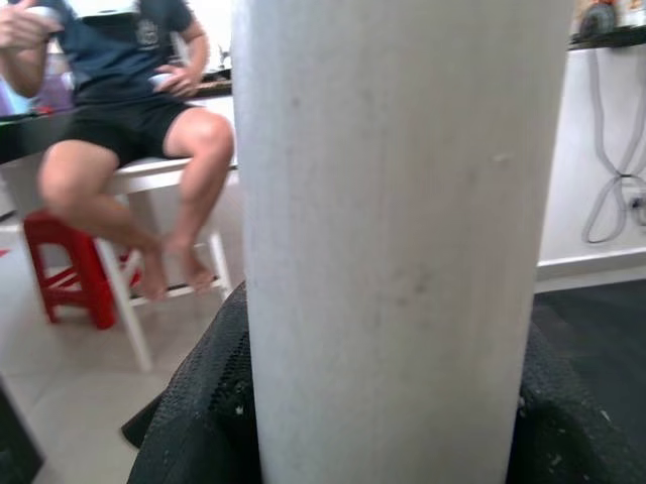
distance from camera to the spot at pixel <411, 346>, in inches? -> 2.4
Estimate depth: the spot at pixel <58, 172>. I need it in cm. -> 95.2
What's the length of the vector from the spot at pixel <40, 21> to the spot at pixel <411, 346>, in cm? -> 122.1
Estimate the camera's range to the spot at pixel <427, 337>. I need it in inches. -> 2.4
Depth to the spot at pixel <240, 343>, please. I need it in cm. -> 6.7
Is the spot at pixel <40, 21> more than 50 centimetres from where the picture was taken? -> Yes
